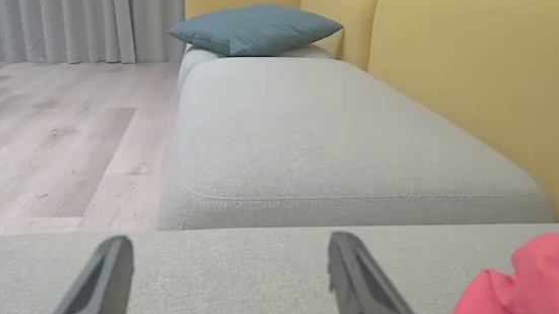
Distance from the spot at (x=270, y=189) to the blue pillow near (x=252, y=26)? 47.9 inches
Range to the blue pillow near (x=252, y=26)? 70.4 inches
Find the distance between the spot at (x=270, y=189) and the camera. 26.8 inches
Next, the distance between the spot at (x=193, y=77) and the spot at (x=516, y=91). 33.4 inches
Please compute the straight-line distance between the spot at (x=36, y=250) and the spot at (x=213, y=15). 62.7 inches
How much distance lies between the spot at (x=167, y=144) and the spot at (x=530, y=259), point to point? 69.3 inches
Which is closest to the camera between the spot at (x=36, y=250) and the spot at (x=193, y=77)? the spot at (x=36, y=250)
